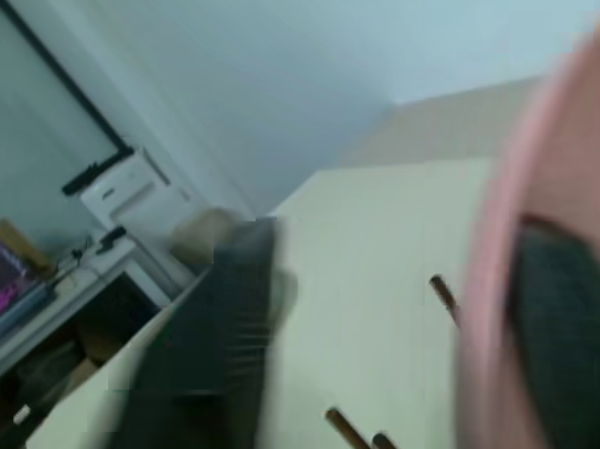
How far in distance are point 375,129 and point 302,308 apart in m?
0.44

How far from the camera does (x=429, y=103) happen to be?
2.778ft

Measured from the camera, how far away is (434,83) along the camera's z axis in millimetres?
833

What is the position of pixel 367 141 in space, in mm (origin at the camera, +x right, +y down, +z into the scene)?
(115, -142, 882)

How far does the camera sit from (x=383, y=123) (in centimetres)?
90.4

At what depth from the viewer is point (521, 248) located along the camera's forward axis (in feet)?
0.28

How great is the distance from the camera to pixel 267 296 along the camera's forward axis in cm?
8.5

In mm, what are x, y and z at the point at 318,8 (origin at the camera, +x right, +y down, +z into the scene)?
(33, -380, 897)

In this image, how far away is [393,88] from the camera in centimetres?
90.5

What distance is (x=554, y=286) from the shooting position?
7.6 centimetres

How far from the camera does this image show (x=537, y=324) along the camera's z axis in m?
0.08

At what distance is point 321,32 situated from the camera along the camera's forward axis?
0.93 meters

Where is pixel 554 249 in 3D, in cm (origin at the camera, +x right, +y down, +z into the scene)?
(4.1, 0.4, 8.1)
